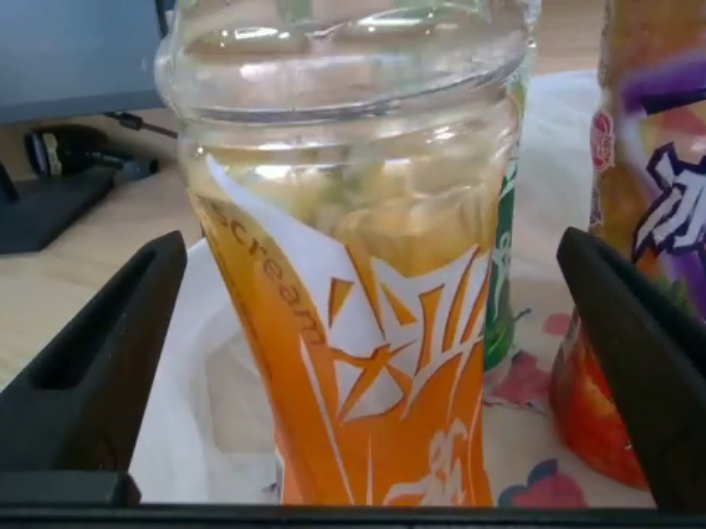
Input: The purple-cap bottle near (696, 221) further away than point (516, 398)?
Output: No.
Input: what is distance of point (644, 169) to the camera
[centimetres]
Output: Estimated at 12.9 centimetres.
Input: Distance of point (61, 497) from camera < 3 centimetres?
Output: No.
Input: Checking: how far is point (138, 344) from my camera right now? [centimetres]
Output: Close to 9.4 centimetres.
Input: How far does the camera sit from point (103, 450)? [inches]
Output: Roughly 3.0 inches.
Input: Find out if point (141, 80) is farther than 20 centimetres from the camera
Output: Yes.
